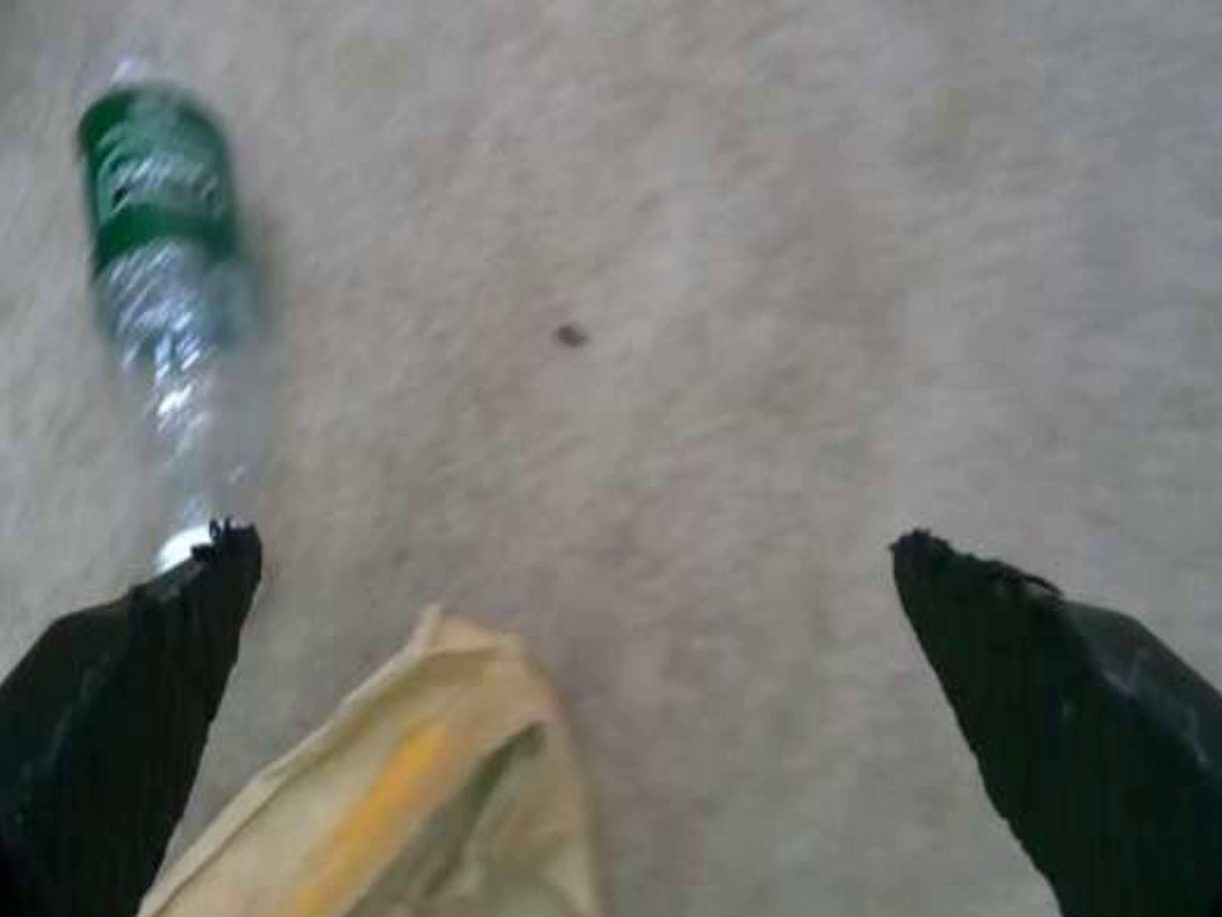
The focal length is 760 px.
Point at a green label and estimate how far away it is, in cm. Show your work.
Location: (159, 180)
Opposite edges: (87, 184), (227, 166)
Apparent size = sqrt((227 - 87)**2 + (184 - 166)**2) = 141 px
Physical size ~ 4.9 cm
Depth = focal length * physical size / apparent size = 760 * 4.9 / 141 = 26.4 cm
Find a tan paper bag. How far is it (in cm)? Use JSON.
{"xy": [393, 886], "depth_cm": 21.0}
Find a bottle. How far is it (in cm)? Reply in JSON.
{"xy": [175, 297], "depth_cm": 26.8}
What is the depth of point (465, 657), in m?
0.226
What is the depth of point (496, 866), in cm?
21.8
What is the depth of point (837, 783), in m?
0.262
